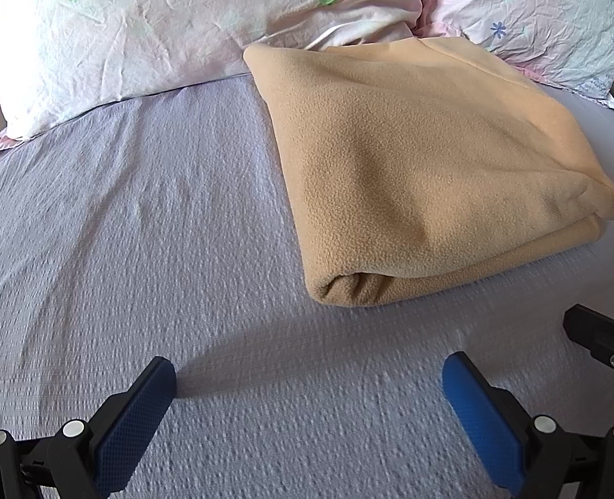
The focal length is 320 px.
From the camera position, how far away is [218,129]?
0.223 meters

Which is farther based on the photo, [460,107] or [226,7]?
[226,7]

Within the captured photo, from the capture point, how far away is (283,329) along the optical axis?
0.399 ft

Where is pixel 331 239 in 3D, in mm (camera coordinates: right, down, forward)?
(8, -4, 111)

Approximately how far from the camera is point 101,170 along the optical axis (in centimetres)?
20.0

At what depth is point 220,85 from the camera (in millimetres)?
283

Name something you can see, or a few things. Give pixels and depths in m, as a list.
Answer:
- tan fleece garment (421, 162): 0.130 m
- lilac bed sheet (128, 252): 0.150 m

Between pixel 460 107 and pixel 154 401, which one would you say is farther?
pixel 460 107

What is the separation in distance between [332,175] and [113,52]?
0.268 meters

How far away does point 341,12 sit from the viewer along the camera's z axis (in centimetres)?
26.2

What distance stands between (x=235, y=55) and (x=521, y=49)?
38.4cm

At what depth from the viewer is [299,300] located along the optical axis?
131 millimetres

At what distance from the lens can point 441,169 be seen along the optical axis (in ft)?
0.420

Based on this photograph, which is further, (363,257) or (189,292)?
(189,292)

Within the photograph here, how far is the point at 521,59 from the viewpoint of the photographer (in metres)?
0.331

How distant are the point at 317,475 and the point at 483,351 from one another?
3.24 inches

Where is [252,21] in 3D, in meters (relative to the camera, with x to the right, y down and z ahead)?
(-0.051, -0.214, 0.243)

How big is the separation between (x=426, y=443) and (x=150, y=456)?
9.8cm
